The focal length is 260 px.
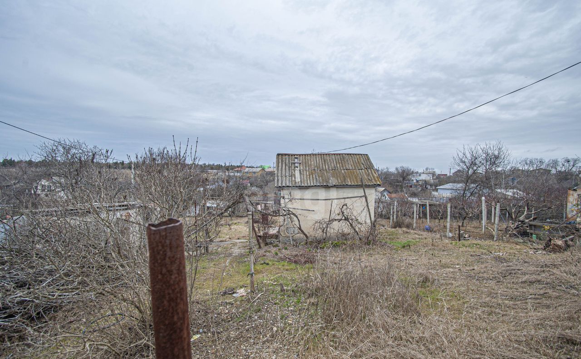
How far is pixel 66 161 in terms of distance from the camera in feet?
41.5

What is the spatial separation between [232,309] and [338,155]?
1129 cm

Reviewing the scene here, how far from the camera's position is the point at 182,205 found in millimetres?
4426

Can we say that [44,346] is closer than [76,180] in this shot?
Yes

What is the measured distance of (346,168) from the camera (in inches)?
553

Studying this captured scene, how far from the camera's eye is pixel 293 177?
13297 millimetres

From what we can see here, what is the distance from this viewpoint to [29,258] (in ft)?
14.9

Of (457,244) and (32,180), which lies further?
(32,180)

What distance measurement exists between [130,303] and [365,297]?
11.6 ft

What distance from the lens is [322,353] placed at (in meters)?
3.53

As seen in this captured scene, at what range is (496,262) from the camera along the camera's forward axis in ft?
23.7

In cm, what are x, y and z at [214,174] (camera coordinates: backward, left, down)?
(-921, 265, -19)

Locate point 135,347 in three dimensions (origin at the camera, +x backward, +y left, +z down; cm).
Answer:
(-368, 216, 233)

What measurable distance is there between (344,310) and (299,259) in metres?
4.28

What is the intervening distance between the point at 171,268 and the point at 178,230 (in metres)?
0.11

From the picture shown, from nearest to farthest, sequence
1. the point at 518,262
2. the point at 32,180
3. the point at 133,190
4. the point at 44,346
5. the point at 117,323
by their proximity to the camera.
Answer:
the point at 44,346, the point at 117,323, the point at 133,190, the point at 518,262, the point at 32,180

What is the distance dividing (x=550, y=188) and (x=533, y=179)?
16.8ft

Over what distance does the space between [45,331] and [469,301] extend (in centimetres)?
721

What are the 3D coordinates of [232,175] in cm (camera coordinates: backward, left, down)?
(-1268, 277, -20)

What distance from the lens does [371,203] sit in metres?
13.3

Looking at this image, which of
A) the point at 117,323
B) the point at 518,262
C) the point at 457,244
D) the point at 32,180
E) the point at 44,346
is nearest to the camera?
the point at 44,346

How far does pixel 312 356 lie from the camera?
3.48 meters

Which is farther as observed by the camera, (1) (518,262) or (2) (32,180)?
(2) (32,180)
